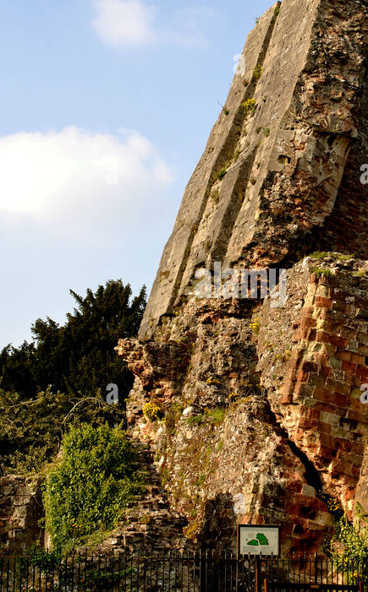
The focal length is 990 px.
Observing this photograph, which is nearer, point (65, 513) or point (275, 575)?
point (275, 575)

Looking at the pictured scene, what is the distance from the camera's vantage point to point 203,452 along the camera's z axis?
79.4ft

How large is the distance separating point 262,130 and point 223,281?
204 inches

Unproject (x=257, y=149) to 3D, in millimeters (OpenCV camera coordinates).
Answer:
(2206, -4400, 29545)

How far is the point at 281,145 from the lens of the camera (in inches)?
1080

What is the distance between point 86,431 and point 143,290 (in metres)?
21.9

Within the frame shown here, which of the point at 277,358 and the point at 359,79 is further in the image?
the point at 359,79

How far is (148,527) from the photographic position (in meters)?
21.2

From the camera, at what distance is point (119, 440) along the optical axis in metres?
25.2

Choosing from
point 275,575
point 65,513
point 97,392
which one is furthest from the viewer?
point 97,392

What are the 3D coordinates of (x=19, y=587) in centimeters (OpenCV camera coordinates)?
(-323, 575, 1948)

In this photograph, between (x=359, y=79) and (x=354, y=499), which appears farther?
(x=359, y=79)

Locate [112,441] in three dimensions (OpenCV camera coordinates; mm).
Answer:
(-1817, 3686, 25019)

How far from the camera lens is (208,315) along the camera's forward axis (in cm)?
2663

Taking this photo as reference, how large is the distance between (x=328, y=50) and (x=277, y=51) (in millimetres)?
3368

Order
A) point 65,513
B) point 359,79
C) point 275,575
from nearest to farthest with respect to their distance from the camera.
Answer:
point 275,575 → point 65,513 → point 359,79

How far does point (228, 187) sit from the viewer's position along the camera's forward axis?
2980cm

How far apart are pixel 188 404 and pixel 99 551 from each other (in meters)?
5.91

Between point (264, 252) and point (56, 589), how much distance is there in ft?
35.1

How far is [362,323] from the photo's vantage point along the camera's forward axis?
895 inches

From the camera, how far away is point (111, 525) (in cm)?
2243

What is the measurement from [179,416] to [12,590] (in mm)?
7388

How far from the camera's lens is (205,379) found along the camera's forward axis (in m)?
25.2
